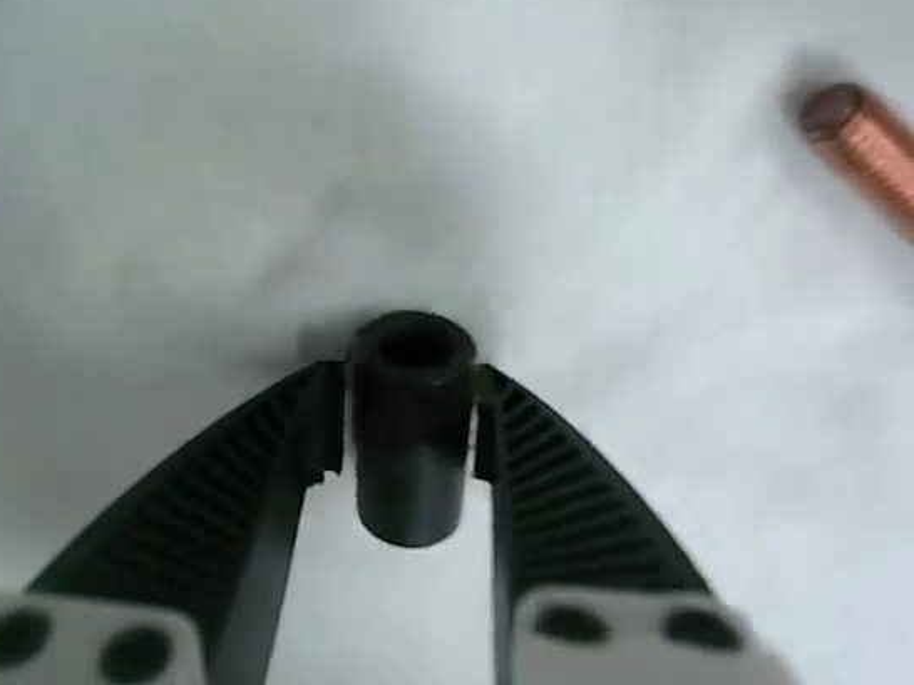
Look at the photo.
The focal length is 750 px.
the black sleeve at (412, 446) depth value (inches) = 4.6
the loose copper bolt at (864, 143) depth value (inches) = 3.9
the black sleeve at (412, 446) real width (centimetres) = 1.9
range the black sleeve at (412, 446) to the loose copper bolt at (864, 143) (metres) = 0.075
